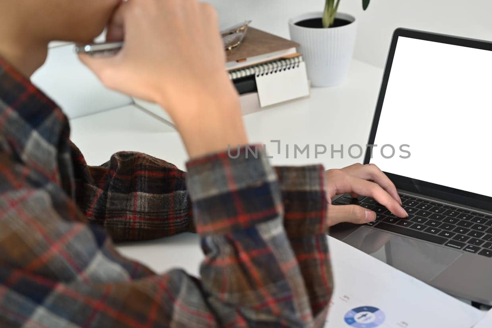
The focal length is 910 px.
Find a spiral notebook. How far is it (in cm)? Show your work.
Location: (273, 80)
Edge pixels: (234, 83), (306, 78)
Apparent size = sqrt((306 - 234)^2 + (83 - 78)^2) = 72 px
Actual size ≈ 12.6 cm
Depth = focal length * actual size / apparent size = 910 * 12.6 / 72 = 159.2 cm
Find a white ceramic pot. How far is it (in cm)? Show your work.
Location: (325, 48)
Edge pixels: (313, 12), (337, 84)
Apparent size = sqrt((337 - 313)^2 + (84 - 12)^2) = 76 px
Actual size ≈ 13.9 cm
Depth = focal length * actual size / apparent size = 910 * 13.9 / 76 = 166.4 cm
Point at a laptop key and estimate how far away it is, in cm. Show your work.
Location: (411, 232)
Edge pixels: (375, 225), (447, 240)
Apparent size = sqrt((447 - 375)^2 + (240 - 225)^2) = 74 px
Actual size ≈ 8.8 cm
Depth = focal length * actual size / apparent size = 910 * 8.8 / 74 = 108.2 cm
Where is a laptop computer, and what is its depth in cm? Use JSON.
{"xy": [479, 159], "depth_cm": 115.1}
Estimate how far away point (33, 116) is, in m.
0.826
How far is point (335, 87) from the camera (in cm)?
169.1
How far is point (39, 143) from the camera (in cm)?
82.3
